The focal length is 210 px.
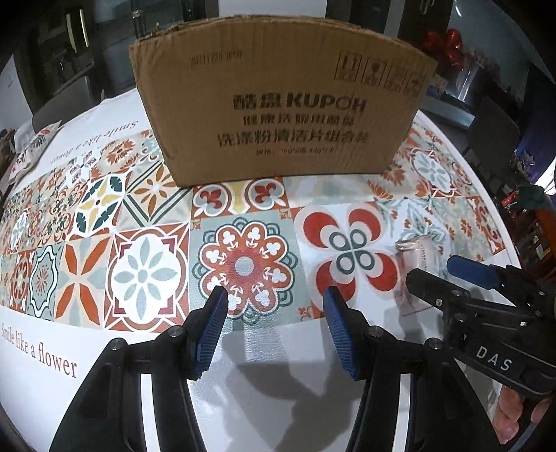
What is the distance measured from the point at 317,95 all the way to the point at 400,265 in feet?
0.519

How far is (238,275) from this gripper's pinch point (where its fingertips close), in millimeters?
43

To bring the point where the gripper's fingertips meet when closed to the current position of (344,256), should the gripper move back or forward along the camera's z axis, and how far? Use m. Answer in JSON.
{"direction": "forward", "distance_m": 0.042}

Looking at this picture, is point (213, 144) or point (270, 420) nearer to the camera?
point (270, 420)

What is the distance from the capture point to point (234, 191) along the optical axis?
0.202 m

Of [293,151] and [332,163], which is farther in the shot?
[332,163]

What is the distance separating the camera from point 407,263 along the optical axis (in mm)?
152

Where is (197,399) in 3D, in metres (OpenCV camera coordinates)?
(-0.056, 0.118, 0.114)

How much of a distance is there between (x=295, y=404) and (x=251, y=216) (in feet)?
0.521

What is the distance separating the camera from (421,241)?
151 mm

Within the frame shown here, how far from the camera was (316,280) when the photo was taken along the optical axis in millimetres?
162

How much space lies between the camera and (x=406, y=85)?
116mm

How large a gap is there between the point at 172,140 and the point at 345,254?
171mm

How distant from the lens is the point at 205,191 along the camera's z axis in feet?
0.658

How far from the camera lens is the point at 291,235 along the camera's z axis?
0.180m

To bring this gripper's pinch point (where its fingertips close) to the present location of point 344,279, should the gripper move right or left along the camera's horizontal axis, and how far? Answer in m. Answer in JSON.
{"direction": "right", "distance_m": 0.055}

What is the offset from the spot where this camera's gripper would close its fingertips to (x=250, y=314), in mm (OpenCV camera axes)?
(-18, 22, 18)

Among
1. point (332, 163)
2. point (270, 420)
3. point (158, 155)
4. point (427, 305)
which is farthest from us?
point (158, 155)

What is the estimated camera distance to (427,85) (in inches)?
4.40

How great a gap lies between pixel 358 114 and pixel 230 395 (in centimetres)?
23.6

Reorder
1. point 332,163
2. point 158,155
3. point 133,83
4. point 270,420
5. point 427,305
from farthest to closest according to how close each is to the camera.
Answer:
point 133,83 > point 158,155 > point 332,163 > point 427,305 > point 270,420

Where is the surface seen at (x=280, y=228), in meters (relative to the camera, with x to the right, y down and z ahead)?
(0.004, -0.007, 0.183)

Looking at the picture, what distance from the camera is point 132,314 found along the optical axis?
0.458 feet

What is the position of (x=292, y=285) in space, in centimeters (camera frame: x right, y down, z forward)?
(1.3, 3.7, 15.9)

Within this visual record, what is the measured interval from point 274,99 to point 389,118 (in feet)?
0.340

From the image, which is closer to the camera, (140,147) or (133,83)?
(140,147)
